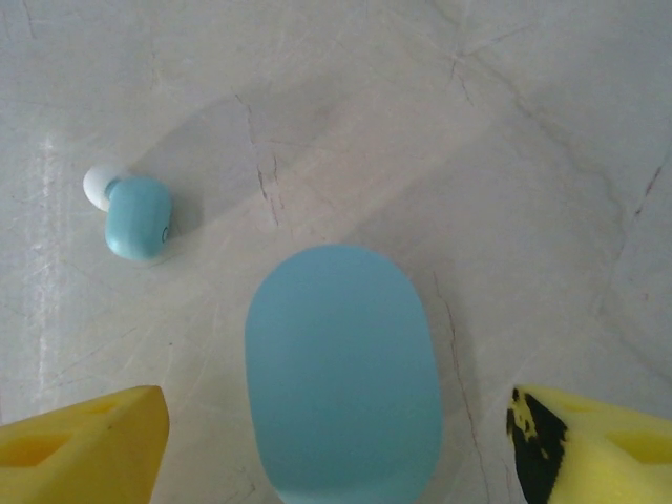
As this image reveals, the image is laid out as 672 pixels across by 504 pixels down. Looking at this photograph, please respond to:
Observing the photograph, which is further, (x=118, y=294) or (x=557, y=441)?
(x=118, y=294)

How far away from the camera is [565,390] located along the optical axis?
0.372 ft

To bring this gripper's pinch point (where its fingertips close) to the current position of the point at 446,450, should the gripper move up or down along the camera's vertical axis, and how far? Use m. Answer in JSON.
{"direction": "down", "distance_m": 0.018}

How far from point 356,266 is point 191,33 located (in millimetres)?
86

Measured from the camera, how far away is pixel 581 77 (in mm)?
125

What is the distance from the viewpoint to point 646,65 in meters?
0.127

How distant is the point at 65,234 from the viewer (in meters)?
0.112

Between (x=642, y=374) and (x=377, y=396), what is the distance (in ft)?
0.270

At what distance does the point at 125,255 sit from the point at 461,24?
0.386 ft

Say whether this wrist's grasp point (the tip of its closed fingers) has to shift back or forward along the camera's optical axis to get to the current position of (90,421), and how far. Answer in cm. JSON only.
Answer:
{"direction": "back", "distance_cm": 1.9}

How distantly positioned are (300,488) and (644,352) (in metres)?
0.102

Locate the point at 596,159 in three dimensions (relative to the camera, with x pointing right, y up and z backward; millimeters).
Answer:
(79, 28, -122)

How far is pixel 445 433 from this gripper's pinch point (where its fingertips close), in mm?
37

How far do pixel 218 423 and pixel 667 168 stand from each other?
0.489 feet

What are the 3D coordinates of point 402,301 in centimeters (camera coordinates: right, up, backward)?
(1.6, -1.1, -9.3)

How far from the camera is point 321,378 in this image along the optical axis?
0.290ft

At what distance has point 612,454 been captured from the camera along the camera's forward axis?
0.203 ft

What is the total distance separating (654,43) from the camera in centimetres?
12.8

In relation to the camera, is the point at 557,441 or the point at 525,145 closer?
the point at 557,441

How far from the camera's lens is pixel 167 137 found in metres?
0.116

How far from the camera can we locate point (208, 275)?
11.2 centimetres

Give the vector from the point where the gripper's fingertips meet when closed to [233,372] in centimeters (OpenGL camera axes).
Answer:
(-2.7, 0.3, -1.7)

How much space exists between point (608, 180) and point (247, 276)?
0.109m

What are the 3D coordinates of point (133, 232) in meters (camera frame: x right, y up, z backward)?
(-0.049, 0.005, -0.102)
